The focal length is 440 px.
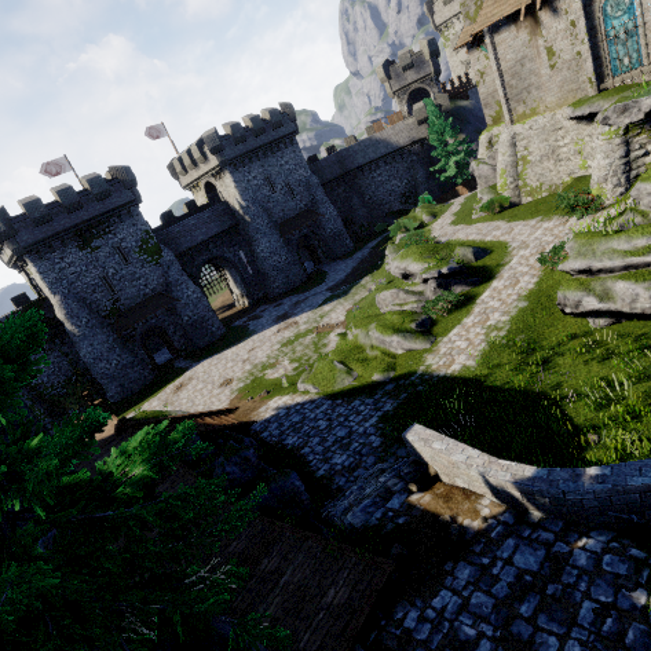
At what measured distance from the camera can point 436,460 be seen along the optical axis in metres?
9.04

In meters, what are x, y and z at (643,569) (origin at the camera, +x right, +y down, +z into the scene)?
(4.34, 3.34, 6.07)

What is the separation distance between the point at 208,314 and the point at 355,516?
3563 cm

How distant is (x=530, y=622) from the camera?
6.02 meters

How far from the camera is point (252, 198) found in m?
45.9

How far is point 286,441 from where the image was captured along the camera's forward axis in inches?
646

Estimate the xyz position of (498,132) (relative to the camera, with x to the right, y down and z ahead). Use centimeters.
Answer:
(1206, -1345, 3151)

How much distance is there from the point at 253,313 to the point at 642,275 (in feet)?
119

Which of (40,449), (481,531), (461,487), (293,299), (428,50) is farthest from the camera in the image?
(428,50)

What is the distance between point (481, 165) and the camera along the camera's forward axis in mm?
31219

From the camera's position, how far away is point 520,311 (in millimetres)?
17192

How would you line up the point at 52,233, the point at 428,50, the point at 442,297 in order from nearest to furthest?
the point at 442,297 < the point at 52,233 < the point at 428,50

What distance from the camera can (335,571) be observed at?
7.93 m

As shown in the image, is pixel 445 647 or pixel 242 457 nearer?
pixel 445 647

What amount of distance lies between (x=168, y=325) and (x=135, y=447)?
36.1 m

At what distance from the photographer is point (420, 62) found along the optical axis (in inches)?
2017

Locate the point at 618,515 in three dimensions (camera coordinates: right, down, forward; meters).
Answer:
(4.44, 2.89, 6.74)

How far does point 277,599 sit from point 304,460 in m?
6.97

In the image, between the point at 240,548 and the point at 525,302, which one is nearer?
the point at 240,548

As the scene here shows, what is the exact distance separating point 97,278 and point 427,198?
104ft

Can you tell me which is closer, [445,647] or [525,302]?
[445,647]

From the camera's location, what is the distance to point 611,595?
19.4ft

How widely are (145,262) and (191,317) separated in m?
6.37
